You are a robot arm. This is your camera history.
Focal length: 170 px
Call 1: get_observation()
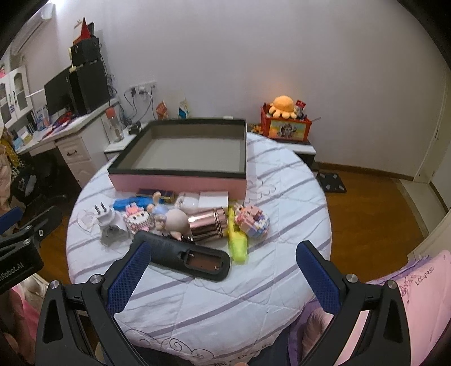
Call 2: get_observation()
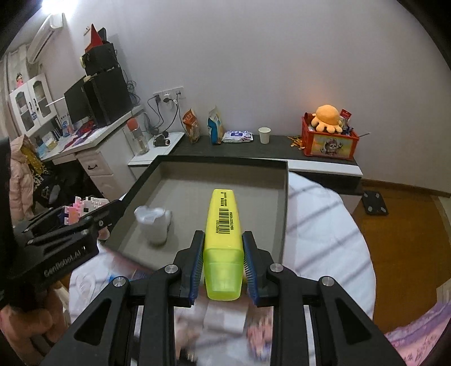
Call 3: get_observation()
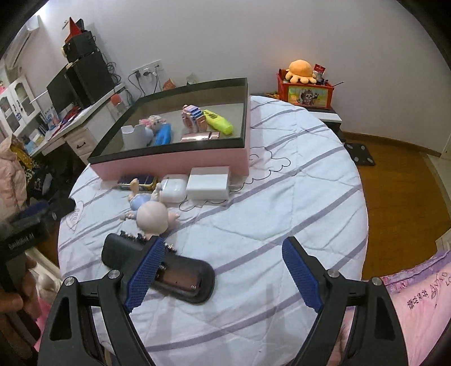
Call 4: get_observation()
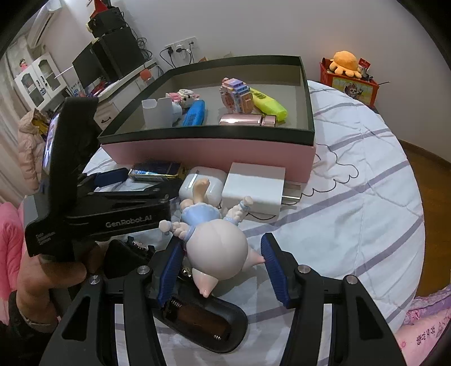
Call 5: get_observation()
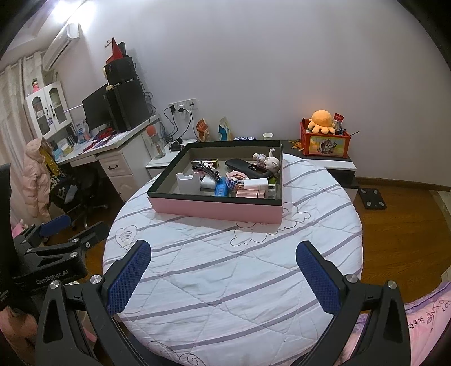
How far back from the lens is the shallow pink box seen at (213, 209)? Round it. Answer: 33 centimetres
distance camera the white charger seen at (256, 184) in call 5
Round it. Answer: 34 centimetres
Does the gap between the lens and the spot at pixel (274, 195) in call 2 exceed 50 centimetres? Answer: no
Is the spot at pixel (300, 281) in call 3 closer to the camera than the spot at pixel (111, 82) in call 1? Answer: yes
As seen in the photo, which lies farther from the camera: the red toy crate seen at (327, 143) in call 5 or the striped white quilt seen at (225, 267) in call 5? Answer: the red toy crate
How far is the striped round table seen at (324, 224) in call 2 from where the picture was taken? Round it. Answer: 25 centimetres
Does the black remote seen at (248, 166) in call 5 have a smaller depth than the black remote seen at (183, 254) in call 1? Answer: no
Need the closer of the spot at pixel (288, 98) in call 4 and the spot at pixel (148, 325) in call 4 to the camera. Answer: the spot at pixel (148, 325) in call 4
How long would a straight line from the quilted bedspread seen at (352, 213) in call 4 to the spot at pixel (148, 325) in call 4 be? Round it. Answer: 16 centimetres
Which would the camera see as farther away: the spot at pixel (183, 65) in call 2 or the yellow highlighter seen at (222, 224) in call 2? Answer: the spot at pixel (183, 65) in call 2
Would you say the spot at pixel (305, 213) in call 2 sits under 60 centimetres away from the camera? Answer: yes
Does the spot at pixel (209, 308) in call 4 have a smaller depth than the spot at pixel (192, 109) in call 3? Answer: yes
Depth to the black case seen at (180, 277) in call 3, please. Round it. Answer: 15 centimetres
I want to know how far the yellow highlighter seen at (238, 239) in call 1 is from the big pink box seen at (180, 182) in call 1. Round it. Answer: 14 centimetres
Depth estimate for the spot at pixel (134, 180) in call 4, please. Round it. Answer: 21 centimetres
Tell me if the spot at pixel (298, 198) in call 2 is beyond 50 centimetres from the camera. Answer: no
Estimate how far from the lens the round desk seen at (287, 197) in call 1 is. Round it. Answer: 31 centimetres
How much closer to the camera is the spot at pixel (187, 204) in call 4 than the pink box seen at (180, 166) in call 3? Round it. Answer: 11 centimetres
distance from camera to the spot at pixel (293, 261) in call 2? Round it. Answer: 22 centimetres
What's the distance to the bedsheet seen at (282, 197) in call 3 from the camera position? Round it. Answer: 20 centimetres
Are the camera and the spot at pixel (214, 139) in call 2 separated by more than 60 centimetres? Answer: yes
